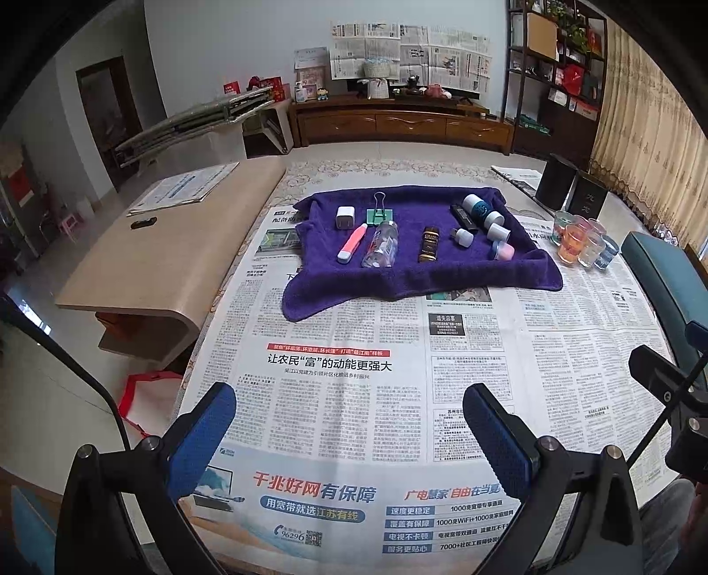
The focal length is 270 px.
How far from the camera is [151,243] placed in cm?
38.1

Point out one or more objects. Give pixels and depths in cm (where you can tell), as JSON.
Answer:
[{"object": "black stick", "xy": [463, 217], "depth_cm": 40.6}, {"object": "dark brown tube", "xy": [429, 244], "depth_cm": 36.5}, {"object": "clear pill bottle", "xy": [382, 244]}, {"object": "purple towel", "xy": [443, 274], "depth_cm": 31.1}, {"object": "green binder clip", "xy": [379, 216]}, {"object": "beige low bench", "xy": [155, 257], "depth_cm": 35.5}]

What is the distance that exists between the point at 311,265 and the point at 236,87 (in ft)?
8.309

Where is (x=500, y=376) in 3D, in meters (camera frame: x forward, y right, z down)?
(0.251, 0.159, 0.072)

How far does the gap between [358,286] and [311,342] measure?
0.085 metres

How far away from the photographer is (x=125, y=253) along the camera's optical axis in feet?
1.233

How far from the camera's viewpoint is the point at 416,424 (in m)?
0.231

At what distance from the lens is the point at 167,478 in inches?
2.05

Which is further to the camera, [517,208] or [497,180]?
[497,180]

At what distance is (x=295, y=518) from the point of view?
181 mm

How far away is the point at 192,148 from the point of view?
44.76 inches

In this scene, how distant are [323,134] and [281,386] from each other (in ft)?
7.072

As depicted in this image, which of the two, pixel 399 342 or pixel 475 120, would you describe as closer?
pixel 399 342

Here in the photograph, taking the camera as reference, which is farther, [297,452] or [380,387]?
[380,387]

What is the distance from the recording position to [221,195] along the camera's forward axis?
18.25 inches

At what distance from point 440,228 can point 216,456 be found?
0.431 meters

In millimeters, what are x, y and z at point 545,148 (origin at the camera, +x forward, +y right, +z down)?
(1681, 1793, -1458)

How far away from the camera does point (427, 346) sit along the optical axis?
281mm
